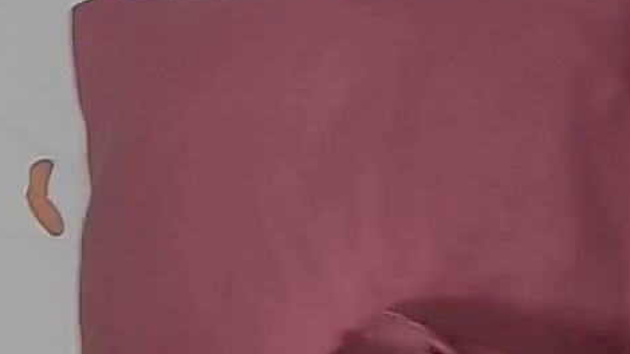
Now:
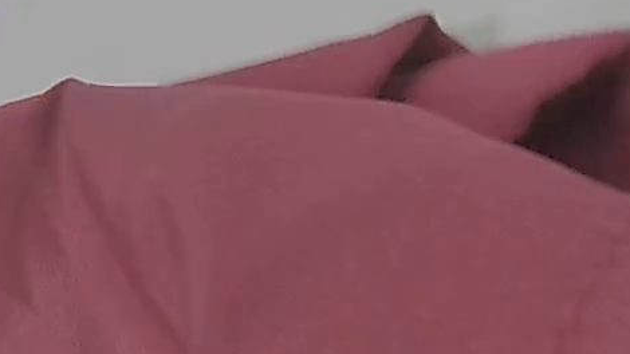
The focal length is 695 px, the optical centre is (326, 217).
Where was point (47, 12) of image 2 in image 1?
out of view
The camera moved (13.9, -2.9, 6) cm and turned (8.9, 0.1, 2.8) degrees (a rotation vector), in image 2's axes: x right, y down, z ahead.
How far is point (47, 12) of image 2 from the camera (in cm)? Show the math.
Match in image 1: out of view, so can't triangulate
Depth by eye ~ 20.3 cm
